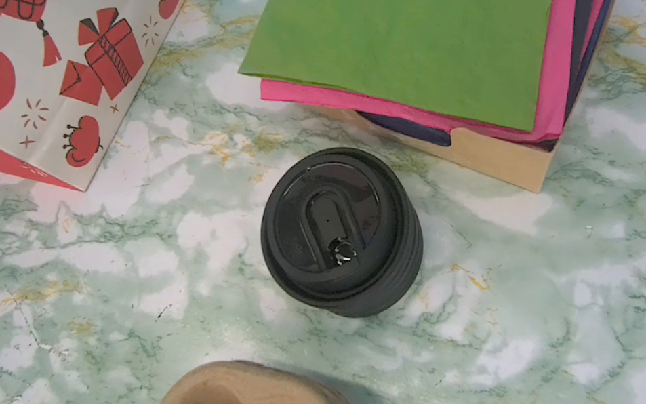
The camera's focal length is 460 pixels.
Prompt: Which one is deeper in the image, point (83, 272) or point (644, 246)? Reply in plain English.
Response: I'd go with point (83, 272).

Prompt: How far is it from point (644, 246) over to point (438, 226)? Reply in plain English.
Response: That's roughly 13.0 cm.

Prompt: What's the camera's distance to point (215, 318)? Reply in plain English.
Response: Close to 33.2 cm.

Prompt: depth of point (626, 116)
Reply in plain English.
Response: Close to 28.8 cm.

